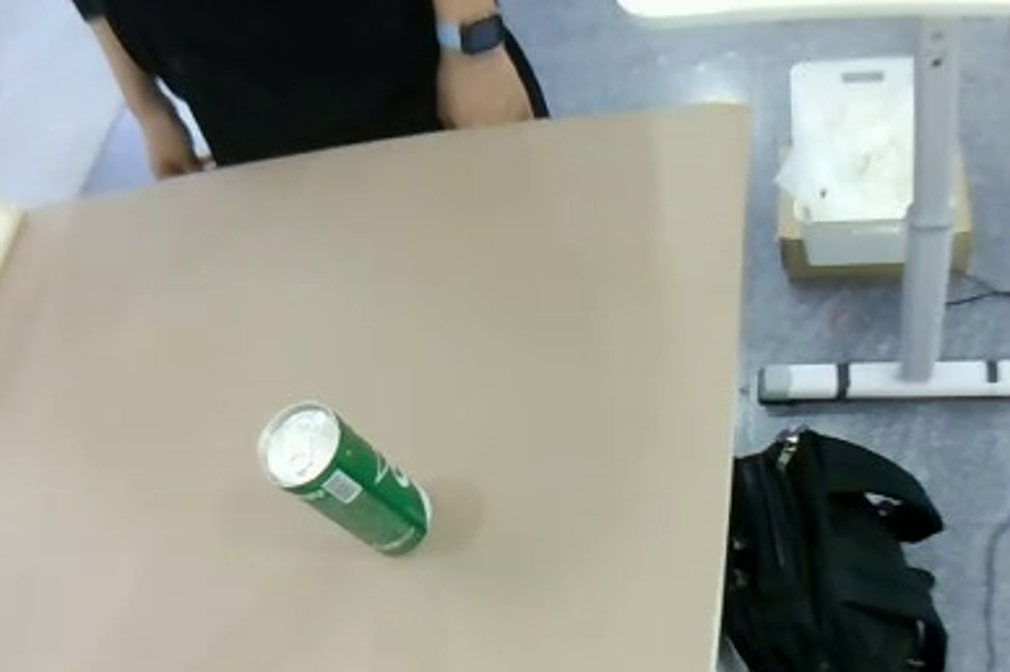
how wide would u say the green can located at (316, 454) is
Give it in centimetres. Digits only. 5.0
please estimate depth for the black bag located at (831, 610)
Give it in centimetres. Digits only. 104.8
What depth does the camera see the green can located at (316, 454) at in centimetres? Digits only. 52.1
